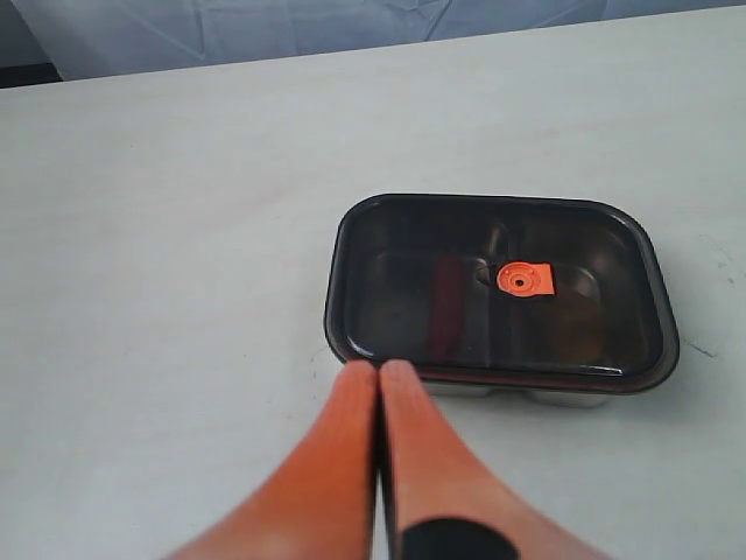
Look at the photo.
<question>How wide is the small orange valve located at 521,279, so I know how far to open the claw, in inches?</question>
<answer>Around 1.4 in.</answer>
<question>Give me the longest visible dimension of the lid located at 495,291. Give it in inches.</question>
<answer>Around 9.2 in.</answer>
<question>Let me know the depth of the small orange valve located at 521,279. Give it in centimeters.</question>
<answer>Around 40.0 cm.</answer>
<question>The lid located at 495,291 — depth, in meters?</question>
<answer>Around 0.397 m.</answer>
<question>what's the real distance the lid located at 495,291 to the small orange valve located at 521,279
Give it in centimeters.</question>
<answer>Around 2.0 cm.</answer>
